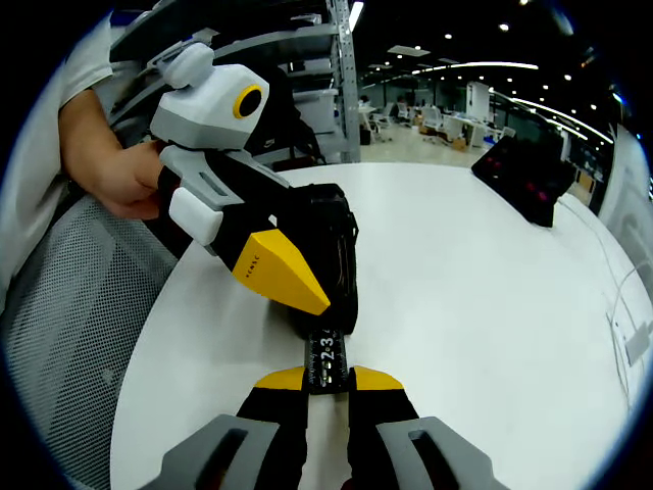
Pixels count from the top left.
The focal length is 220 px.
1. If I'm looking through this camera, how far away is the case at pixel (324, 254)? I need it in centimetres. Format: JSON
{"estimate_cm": 12.2}
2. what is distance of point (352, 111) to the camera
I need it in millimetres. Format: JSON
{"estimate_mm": 710}
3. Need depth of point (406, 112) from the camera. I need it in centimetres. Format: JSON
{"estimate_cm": 403.7}
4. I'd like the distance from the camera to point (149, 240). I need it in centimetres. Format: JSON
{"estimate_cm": 20.9}
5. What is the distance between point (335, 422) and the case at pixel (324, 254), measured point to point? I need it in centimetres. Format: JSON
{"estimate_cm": 10.3}
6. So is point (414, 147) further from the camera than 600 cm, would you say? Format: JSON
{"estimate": false}
